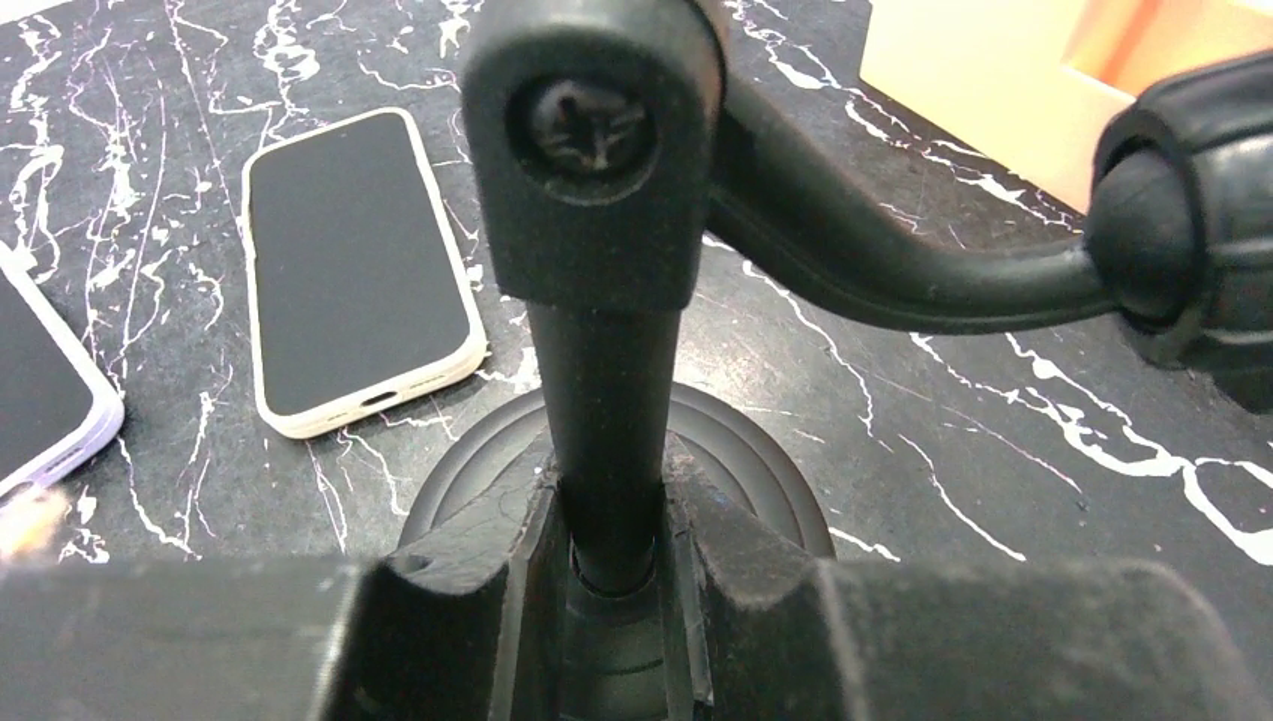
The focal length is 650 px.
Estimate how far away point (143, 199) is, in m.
0.291
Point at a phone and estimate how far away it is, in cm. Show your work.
Pixel: (368, 337)
Endpoints: (250, 304), (454, 236)
Size in the image = sqrt((454 - 250)^2 + (304 - 236)^2) = 215 px
Real size: about 7.8 cm
Distance from the camera = focal length * real size / size in the image = 650 * 7.8 / 215 = 23.6 cm
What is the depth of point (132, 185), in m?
0.298
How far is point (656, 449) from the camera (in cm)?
10.0
